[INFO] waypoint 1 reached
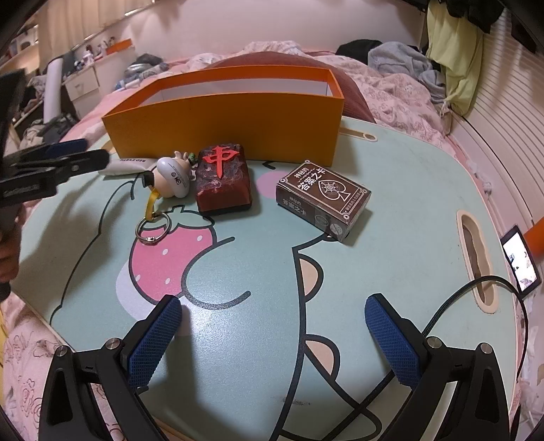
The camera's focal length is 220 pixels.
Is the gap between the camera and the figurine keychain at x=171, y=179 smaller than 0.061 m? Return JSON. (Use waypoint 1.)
{"estimate": false}

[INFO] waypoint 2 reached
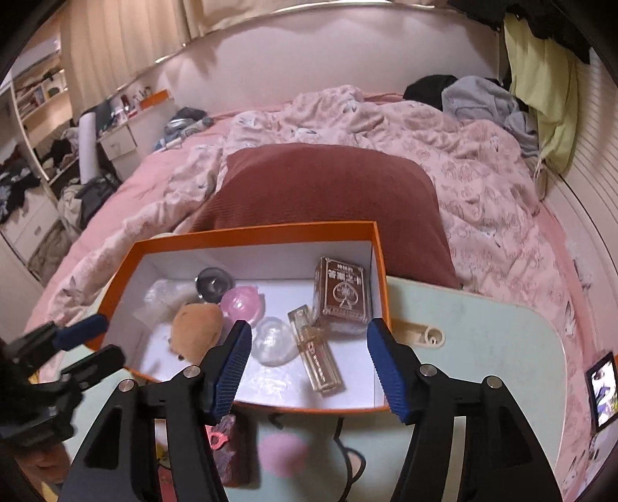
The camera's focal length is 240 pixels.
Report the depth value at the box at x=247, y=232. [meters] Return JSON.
{"estimate_m": 0.184}

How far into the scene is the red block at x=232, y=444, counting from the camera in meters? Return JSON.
{"estimate_m": 0.113}

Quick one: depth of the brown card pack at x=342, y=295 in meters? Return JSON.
{"estimate_m": 0.172}

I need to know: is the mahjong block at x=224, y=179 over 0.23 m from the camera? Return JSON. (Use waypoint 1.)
{"estimate": false}

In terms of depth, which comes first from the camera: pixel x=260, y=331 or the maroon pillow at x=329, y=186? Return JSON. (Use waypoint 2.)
{"estimate": "pixel x=260, y=331"}

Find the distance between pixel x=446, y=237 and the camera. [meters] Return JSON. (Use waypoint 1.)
{"estimate_m": 0.136}

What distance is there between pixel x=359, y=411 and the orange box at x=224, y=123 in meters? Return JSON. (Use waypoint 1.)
{"estimate_m": 0.213}

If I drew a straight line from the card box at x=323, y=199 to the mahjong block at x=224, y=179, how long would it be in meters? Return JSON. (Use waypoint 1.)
{"estimate_m": 0.064}

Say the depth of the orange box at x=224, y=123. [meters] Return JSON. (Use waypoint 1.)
{"estimate_m": 0.162}

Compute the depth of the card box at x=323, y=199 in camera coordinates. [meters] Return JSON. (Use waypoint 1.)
{"estimate_m": 0.133}

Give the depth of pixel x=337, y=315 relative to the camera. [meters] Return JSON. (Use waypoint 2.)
{"estimate_m": 0.164}

